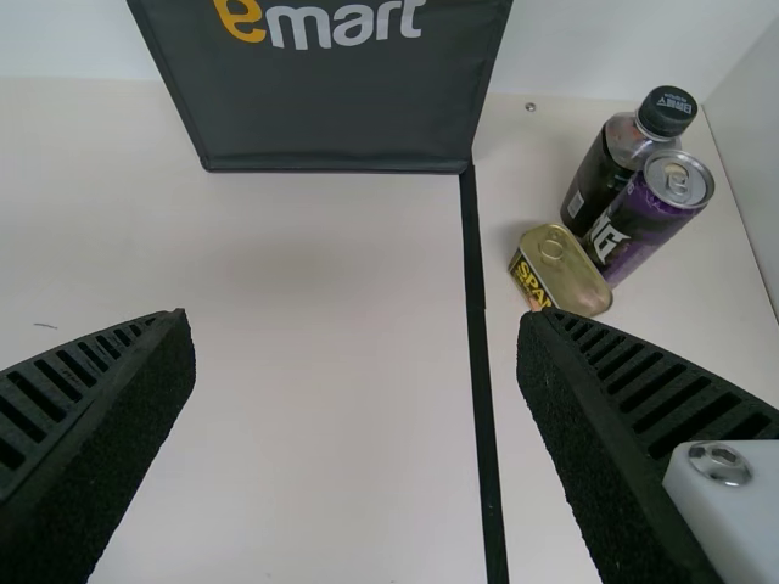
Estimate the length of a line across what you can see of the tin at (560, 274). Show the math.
Physical size: about 6.7 cm
Opposite edges: (527, 298), (587, 256)
Size in the image = sqrt((587 - 527)^2 + (298 - 256)^2) = 73 px
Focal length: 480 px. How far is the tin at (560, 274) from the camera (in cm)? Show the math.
Distance = focal length * physical size / size in the image = 480 * 6.7 / 73 = 44.1 cm
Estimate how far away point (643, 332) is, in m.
0.470
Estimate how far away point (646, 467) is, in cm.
6.7
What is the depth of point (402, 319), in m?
0.463
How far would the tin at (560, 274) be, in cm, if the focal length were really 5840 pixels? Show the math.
Distance = focal length * physical size / size in the image = 5840 * 6.7 / 73 = 536.0 cm
